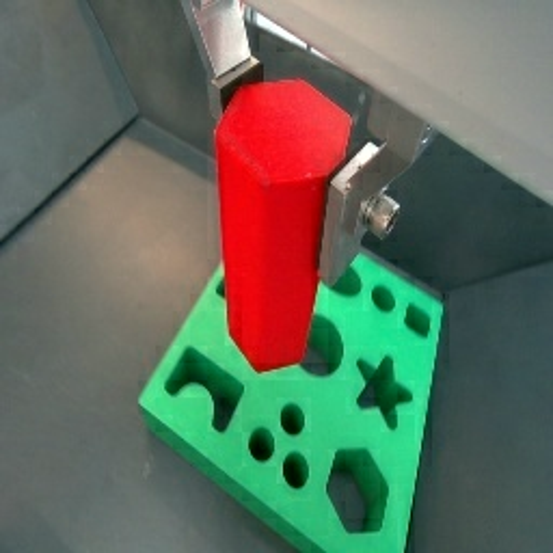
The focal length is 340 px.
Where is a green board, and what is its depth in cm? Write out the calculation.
Location: (325, 450)
Edge pixels: (153, 375), (424, 418)
Size in pixels = sqrt((424 - 153)^2 + (418 - 375)^2) = 274 px
Real size ≈ 24.8 cm
Distance = focal length * real size / size in pixels = 340 * 24.8 / 274 = 30.8 cm
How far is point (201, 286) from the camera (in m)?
0.403
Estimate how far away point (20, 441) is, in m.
0.302
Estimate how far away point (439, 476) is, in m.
0.315
